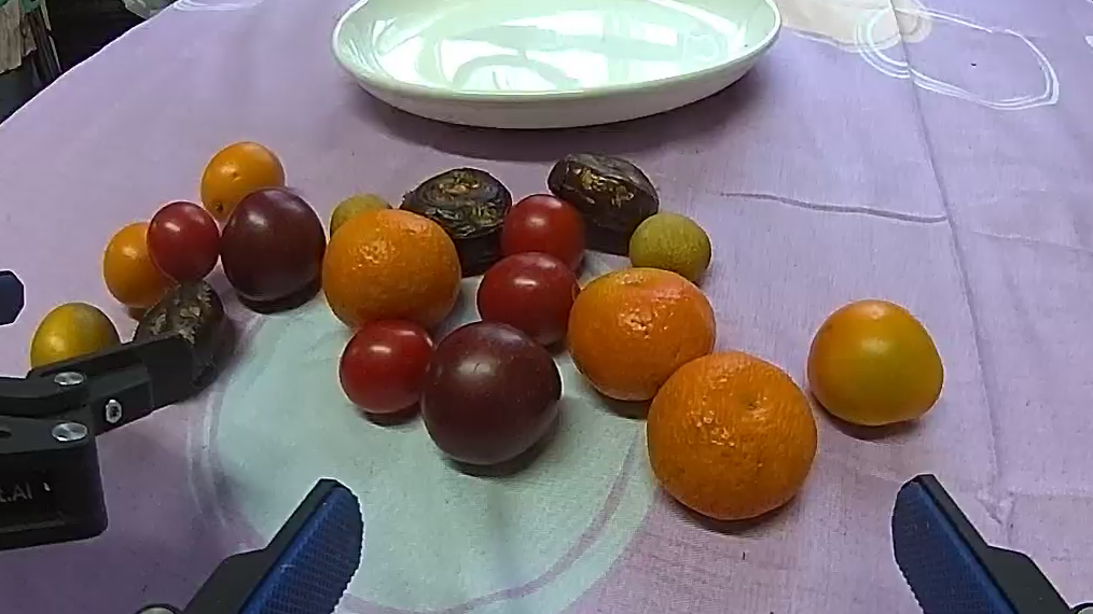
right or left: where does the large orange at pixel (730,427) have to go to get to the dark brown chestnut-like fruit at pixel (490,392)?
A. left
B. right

A

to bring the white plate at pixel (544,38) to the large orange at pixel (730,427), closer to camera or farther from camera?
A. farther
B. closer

B

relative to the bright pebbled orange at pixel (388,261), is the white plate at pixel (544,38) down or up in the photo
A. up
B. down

A

